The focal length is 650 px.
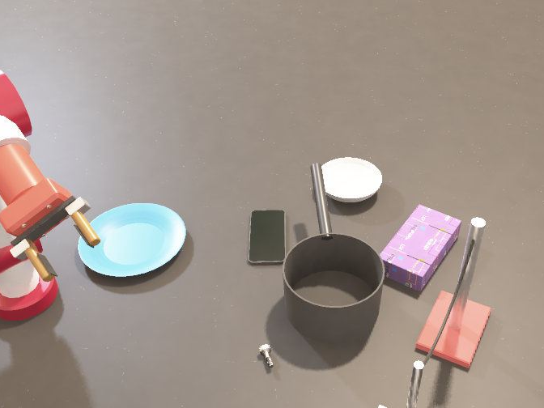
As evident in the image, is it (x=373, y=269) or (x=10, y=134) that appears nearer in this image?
(x=10, y=134)

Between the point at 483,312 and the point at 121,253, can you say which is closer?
the point at 483,312

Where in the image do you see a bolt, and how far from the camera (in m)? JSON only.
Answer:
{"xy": [266, 352], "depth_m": 1.056}

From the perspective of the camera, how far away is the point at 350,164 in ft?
4.61

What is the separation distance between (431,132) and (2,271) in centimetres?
96.6

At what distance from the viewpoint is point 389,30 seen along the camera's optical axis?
75.95 inches

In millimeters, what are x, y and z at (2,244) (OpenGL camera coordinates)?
(-425, -65, -1057)

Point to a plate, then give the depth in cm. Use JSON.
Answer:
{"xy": [133, 240], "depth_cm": 128.2}

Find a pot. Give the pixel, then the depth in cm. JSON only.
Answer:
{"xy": [332, 280], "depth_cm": 118.0}

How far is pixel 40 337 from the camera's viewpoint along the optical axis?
111.8 cm

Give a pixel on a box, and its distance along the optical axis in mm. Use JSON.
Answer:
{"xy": [419, 247], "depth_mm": 1184}

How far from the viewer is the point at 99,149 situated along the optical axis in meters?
1.52

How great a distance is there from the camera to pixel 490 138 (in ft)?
4.92

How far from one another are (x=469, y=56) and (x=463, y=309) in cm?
98.7

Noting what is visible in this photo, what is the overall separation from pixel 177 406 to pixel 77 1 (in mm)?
1572

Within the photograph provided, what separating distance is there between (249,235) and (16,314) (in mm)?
433

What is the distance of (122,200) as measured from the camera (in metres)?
1.38

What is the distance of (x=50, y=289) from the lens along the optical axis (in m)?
1.16

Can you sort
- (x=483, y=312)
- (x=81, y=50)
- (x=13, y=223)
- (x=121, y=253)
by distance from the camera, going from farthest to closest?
1. (x=81, y=50)
2. (x=121, y=253)
3. (x=483, y=312)
4. (x=13, y=223)

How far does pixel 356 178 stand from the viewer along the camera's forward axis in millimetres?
1397

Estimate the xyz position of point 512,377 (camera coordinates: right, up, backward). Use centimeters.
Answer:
(38.1, -27.5, -101.3)
